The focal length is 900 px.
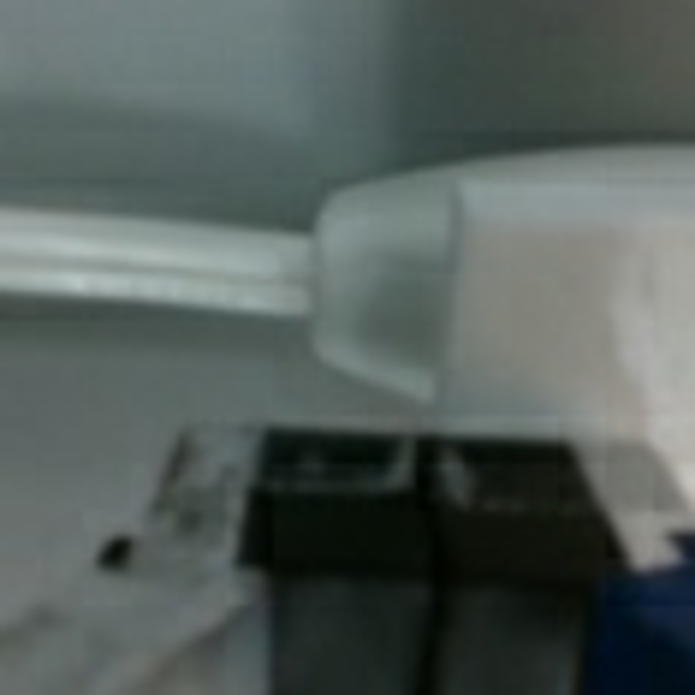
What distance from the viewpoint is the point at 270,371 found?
0.088m

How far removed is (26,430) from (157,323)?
1.9 cm

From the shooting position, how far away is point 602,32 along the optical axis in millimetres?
73

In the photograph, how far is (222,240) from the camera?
0.072 m

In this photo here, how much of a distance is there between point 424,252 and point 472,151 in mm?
16

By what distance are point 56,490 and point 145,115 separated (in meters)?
0.041

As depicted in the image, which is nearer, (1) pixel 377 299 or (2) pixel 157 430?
(1) pixel 377 299

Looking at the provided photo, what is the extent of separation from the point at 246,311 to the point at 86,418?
0.020m

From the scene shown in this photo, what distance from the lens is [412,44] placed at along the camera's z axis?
0.074 meters

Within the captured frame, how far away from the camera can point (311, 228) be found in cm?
7.9

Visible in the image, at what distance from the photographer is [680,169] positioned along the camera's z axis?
0.065 meters

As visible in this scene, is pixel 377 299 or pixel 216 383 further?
pixel 216 383

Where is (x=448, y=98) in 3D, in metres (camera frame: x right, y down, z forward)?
(0.008, -0.021, 0.076)

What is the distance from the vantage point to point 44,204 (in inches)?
3.22

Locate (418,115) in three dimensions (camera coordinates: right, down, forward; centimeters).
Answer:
(0.6, -1.9, 7.6)

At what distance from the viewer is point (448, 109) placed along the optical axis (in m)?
0.076
